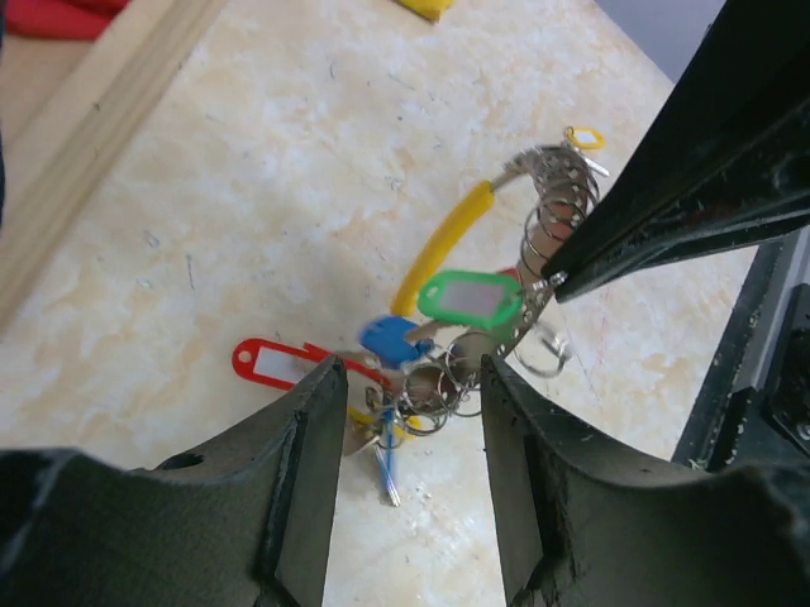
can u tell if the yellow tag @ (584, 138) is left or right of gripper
I'd say right.
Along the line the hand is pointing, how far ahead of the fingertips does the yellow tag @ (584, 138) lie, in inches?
Around 12.8 in to go.
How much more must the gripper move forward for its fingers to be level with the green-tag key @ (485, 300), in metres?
The green-tag key @ (485, 300) is 0.033 m ahead.
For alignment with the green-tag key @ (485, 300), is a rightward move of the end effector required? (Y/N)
Y
